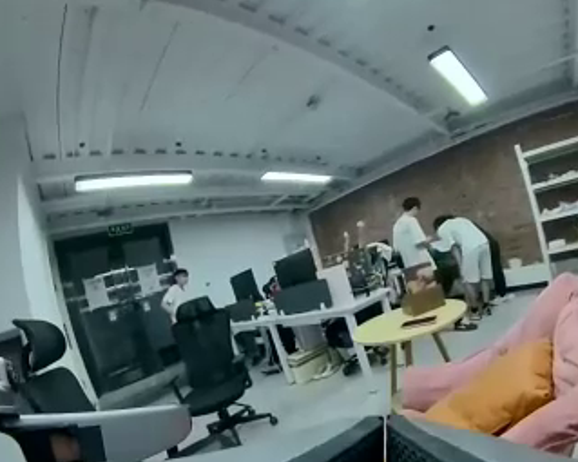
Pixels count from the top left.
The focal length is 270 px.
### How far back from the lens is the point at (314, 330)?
2.79 meters.

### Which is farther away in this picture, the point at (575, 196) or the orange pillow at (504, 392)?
The point at (575, 196).

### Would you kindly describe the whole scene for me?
This is an office-like room with a white ceiling, bright strip lights and a brick wall on the right. There are desks with monitors, black office chairs, a yellow table and some pink and orange soft furnishings in the foreground. A few people in light-coloured tops are in the background.

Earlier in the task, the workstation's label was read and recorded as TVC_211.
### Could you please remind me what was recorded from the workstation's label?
The label was recorded as TVC_211.

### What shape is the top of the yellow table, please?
The top of the yellow table is round.

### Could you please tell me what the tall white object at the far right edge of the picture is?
It is a white shelving unit with items on its shelves.

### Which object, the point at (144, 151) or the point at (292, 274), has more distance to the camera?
The point at (144, 151).

